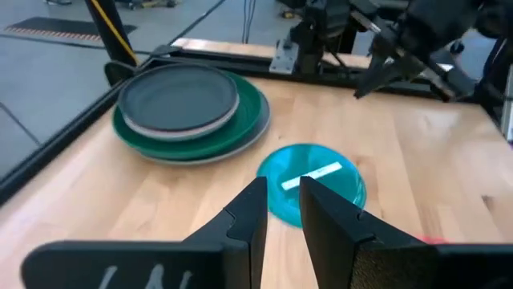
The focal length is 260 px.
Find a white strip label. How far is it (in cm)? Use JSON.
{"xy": [333, 167], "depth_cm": 39.3}
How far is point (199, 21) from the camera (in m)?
3.696
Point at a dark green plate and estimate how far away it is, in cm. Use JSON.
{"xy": [193, 148], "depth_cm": 38.7}
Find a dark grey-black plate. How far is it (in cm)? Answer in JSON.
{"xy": [179, 96], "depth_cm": 46.7}
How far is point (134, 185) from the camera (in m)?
0.377
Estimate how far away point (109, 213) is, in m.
0.342
